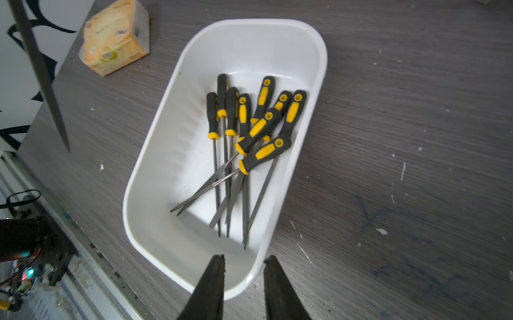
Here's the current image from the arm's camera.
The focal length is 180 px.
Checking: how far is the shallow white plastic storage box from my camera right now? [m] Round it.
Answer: 0.21 metres
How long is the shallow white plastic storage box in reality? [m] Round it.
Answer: 0.24 metres
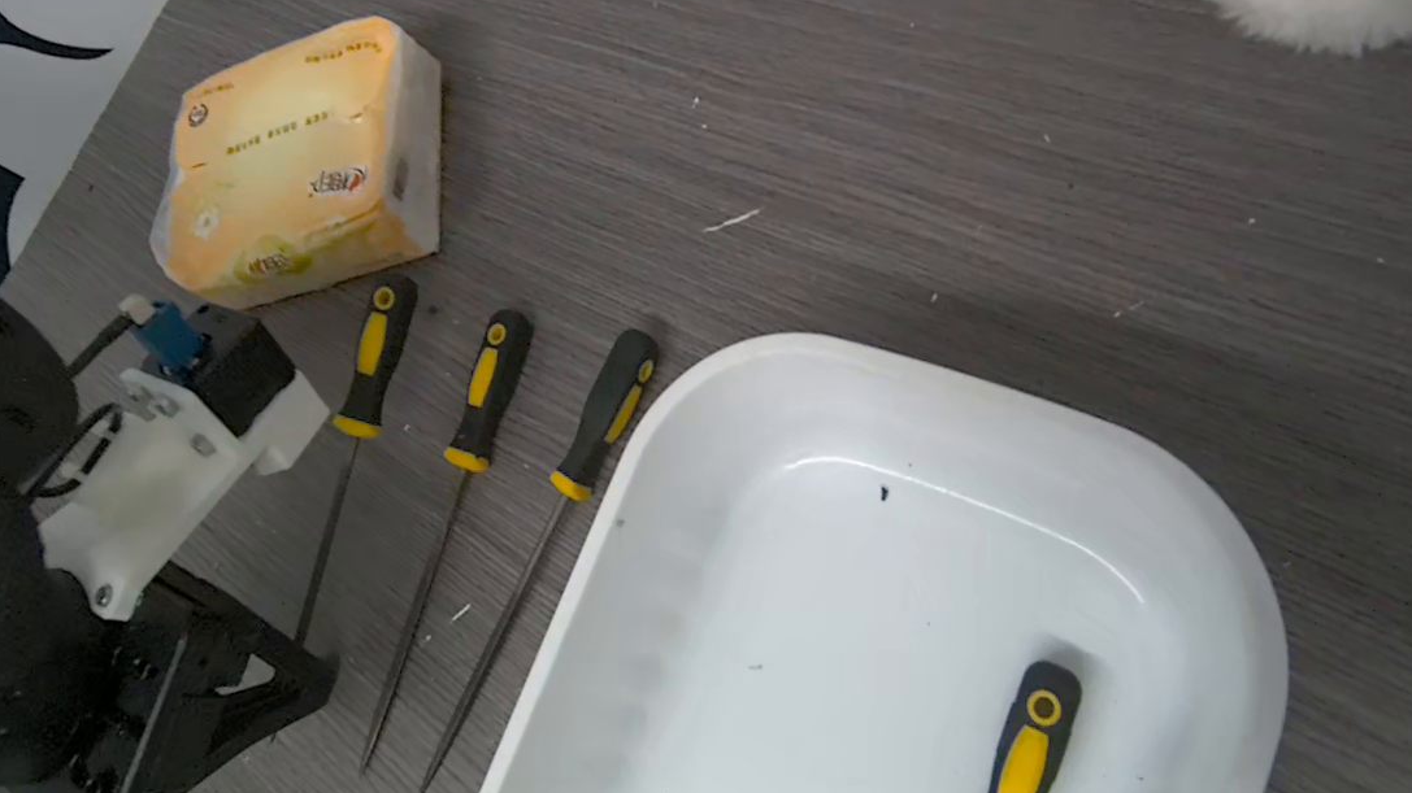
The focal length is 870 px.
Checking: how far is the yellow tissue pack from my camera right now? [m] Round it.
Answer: 0.39 metres
